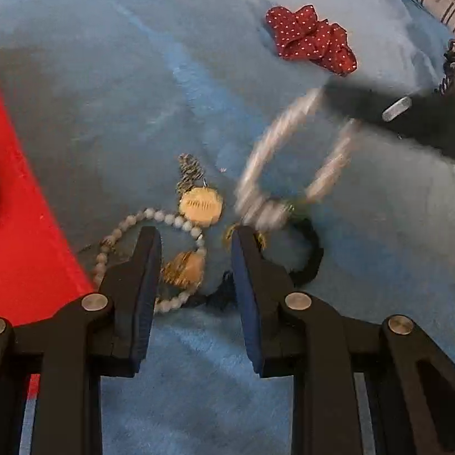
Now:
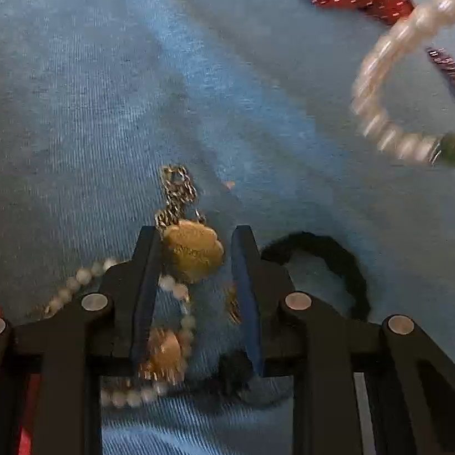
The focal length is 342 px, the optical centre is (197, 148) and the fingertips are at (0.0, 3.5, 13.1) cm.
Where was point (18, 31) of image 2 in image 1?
[64, 51]
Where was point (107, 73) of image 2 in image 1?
[135, 90]
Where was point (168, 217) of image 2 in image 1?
[184, 186]
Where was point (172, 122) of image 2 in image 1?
[184, 127]
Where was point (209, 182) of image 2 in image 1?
[211, 166]
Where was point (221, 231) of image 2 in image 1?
[221, 198]
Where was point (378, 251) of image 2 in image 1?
[333, 225]
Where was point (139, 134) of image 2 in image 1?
[160, 132]
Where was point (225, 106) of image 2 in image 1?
[220, 120]
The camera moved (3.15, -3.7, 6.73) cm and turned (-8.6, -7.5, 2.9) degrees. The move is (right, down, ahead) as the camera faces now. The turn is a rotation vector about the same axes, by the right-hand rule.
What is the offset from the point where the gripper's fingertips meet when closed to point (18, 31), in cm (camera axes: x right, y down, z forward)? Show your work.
Same point in image 1: (64, 51)
Lens distortion: too large to triangulate
Estimated depth ≈ 17.6 cm
Right of the camera ≈ -10.7 cm
Down from the camera ≈ -7.0 cm
From the fingertips = (right, down, depth) - fingertips = (-10.7, -7.0, 17.6) - (0.0, 3.5, 13.1) = (-10.7, -10.5, 4.5) cm
Would closing now pinch that exact spot? no
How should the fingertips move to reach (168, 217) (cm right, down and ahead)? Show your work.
Same point in image 1: (184, 186)
Lens distortion: small
Corrected for the turn = (184, 186) rotated by (8.6, 7.5, -2.9) degrees = (230, 134)
Parallax in y = 134 - 217 = -83 px
Pixels from centre = 134 - 148 = -14 px
Depth = (focal length × move down - pixels from centre × move ahead) / parallax = (342 × (-3.7) - (-14) × 6.73) / (-83) = (-1265.4 - (-94.22)) / (-83) = -1171.18 / (-83) = 14.1 cm
Right of the camera = (x - centre x) × depth / focal length = (168 - 197) × 14.1 / 342 = -1.2 cm
Down from the camera = (y - centre y) × depth / focal length = (217 - 148) × 14.1 / 342 = 2.8 cm
From the fingertips = (right, down, depth) - fingertips = (-1.2, 2.8, 14.1) - (0.0, 3.5, 13.1) = (-1.2, -0.7, 1.0) cm
Would closing now pinch that exact spot? maybe
